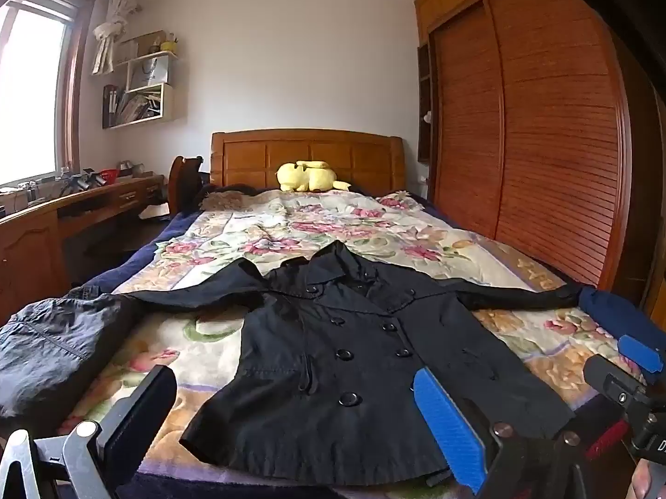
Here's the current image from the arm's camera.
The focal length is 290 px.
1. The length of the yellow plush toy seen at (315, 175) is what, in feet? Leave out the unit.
1.2
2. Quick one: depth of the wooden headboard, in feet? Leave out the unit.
6.0
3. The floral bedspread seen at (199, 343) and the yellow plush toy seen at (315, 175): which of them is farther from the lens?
yellow plush toy
